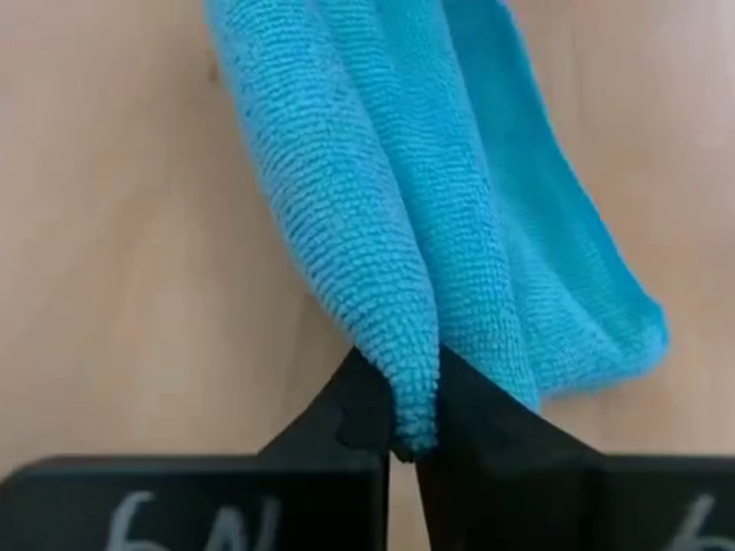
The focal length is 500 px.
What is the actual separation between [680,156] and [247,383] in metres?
0.194

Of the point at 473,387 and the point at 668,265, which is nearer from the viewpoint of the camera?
the point at 473,387

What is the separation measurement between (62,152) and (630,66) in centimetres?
22.3

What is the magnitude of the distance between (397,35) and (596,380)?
11.0 centimetres

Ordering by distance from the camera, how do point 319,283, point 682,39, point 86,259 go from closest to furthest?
point 319,283 → point 86,259 → point 682,39

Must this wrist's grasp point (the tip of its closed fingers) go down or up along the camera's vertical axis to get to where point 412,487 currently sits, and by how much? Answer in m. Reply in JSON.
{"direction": "down", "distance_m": 0.033}

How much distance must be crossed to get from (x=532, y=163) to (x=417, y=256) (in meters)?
0.086

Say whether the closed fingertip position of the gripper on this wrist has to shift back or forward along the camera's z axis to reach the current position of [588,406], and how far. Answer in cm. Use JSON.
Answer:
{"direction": "forward", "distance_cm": 3.6}

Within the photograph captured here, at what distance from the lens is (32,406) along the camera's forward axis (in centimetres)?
10.4

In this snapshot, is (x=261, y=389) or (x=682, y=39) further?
(x=682, y=39)

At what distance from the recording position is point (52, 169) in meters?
0.124

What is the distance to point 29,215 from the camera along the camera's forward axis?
118mm

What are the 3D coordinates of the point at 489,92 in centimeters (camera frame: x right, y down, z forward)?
(4.1, -6.1, 16.9)

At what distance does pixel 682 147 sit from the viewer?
0.687 ft

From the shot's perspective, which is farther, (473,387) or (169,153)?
(169,153)

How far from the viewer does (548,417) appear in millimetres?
140

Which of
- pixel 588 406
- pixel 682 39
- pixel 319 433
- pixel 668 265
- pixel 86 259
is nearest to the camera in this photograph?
pixel 319 433

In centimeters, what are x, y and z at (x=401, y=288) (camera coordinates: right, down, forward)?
(0.6, 0.2, 9.2)

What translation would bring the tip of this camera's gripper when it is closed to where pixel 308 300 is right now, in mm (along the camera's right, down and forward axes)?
(-24, -12, 23)

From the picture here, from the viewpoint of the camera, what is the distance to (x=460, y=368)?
8.5 centimetres

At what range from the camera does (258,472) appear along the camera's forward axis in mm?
35

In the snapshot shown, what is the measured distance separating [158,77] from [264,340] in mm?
84

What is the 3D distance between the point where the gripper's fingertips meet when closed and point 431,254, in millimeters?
25

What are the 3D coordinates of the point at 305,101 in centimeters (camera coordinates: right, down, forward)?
(-1.3, -3.6, 10.4)

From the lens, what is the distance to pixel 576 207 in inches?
6.43

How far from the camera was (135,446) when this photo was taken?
4.22 inches
